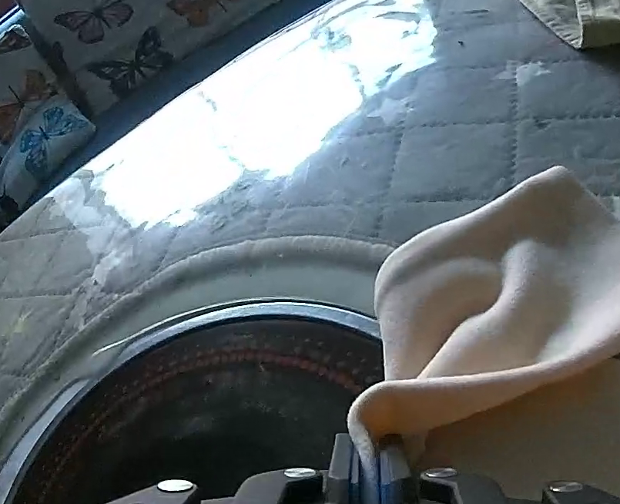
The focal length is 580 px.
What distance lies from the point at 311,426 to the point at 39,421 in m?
0.15

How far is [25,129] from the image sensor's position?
4.620ft

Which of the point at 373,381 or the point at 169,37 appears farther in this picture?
the point at 169,37

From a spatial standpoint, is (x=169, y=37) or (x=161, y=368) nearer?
(x=161, y=368)

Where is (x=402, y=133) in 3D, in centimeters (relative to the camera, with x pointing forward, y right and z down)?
(28.1, 4.6, -6.0)

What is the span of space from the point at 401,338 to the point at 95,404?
15.2 centimetres

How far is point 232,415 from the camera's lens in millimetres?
211

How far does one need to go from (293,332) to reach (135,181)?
19.7 centimetres

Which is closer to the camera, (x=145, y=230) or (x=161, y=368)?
(x=161, y=368)

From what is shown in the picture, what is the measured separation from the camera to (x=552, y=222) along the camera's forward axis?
0.610ft

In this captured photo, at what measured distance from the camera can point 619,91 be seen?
0.788 ft

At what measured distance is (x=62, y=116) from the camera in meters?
1.44

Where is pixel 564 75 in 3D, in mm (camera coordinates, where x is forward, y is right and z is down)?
(264, 128, -94)

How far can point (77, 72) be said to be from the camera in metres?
1.48

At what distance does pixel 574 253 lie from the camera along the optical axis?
0.584ft

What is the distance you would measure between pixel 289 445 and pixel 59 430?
0.416ft

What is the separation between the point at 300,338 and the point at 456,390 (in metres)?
0.09

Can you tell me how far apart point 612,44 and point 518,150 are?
0.322 feet

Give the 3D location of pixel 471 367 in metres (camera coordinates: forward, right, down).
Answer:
(0.156, 0.046, 0.033)

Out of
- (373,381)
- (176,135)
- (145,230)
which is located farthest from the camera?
(176,135)

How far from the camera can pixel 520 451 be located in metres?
0.14

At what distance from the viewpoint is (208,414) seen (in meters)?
0.22

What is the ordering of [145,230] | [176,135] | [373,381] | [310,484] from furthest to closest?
[176,135]
[145,230]
[373,381]
[310,484]
